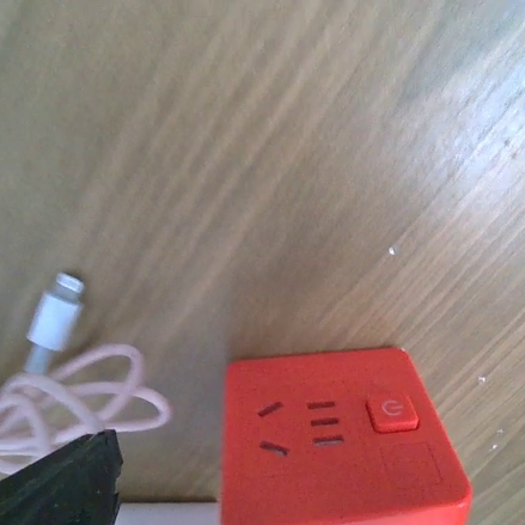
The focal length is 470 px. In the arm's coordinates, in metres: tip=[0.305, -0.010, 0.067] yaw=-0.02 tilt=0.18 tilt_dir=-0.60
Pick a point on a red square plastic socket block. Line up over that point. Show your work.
Red square plastic socket block: at (345, 477)
Where the gripper would land: (303, 309)
Error right in the image: about 0.004 m
Error up in the image: about -0.018 m
Image right, in the arm's axes = (cos(yaw), sin(yaw)) = (cos(-0.02), sin(-0.02)) = (1.000, -0.020)
Image up, in the arm's axes = (-sin(yaw), cos(yaw)) = (0.020, 1.000)
Move = error right * image right + error up * image up = 0.004 * (1.000, -0.020) + (-0.018) * (0.020, 1.000) = (0.004, -0.018) m
New position = tip + move = (0.305, -0.010) + (0.004, -0.018) = (0.309, -0.028) m
Length of the move = sqrt(0.004^2 + (-0.018)^2) = 0.018 m
Lined up already (within 0.02 m)? 0.018 < 0.02, so yes
